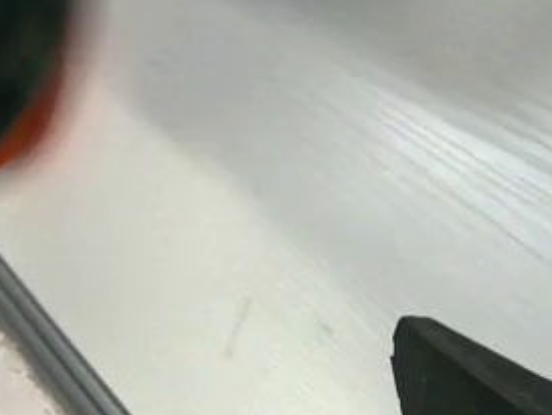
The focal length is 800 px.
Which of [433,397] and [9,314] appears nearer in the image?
[433,397]

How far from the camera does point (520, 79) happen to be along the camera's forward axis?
22.3 cm

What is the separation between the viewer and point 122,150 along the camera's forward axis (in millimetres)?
352

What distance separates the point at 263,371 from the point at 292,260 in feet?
0.160

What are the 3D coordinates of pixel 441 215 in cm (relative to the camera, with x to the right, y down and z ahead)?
(4.8, 0.2, 24.5)

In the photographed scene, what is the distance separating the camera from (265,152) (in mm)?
290

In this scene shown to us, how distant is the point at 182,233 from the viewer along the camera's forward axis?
330 mm

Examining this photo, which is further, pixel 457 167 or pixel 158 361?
pixel 158 361

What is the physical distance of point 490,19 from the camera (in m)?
0.226

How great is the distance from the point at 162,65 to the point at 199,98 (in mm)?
25

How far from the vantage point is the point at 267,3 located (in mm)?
280

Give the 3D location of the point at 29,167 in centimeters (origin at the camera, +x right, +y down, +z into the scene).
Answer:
(-13.2, -2.2, 41.2)

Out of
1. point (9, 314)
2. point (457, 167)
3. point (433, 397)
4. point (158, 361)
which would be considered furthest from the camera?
point (9, 314)

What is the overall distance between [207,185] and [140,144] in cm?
4.5

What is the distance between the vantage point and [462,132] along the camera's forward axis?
0.237 m

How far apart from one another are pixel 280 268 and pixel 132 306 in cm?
9.9

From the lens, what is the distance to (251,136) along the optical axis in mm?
294

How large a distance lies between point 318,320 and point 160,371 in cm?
10.3

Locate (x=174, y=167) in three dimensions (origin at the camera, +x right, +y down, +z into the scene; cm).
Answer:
(-4.2, -1.7, 32.8)

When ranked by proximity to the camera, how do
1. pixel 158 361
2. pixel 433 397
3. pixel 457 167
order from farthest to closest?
pixel 158 361
pixel 457 167
pixel 433 397

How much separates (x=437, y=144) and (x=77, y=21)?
0.195 metres

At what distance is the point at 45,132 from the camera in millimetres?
395
